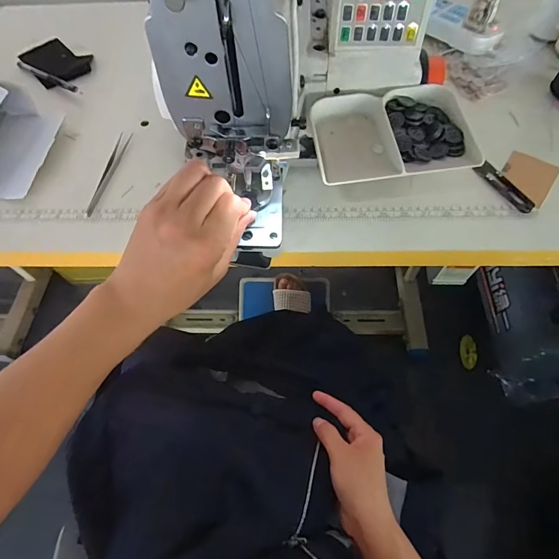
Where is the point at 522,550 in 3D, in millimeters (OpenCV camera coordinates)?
(563, 628, 851)

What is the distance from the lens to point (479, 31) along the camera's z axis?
0.534m

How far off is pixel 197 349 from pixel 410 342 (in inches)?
27.81

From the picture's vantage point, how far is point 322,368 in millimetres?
523

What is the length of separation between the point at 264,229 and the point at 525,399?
1.022 m

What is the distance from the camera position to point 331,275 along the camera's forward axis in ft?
3.946

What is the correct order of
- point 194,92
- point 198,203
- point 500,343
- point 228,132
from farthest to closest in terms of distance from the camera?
point 500,343 → point 198,203 → point 228,132 → point 194,92

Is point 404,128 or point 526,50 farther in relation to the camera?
point 526,50

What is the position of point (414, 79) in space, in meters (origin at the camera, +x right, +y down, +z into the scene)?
(0.146, -0.217, 0.400)

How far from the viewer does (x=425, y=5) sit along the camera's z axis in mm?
349

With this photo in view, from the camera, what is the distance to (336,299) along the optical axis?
121.3cm

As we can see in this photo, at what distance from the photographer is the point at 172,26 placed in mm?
172

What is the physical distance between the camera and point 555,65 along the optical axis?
0.522 m

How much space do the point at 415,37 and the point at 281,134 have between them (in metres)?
0.250

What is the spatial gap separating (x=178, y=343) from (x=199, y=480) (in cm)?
18.6

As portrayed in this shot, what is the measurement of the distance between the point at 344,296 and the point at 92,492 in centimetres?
92.2

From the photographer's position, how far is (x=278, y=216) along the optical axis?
0.315m

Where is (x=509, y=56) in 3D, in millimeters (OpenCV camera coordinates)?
(332, -322, 531)

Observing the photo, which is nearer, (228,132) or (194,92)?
(194,92)

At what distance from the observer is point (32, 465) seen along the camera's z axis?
0.252 m

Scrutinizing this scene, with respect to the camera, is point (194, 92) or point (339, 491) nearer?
point (194, 92)

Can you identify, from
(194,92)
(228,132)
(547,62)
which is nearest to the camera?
(194,92)

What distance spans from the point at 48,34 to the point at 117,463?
69.5 cm
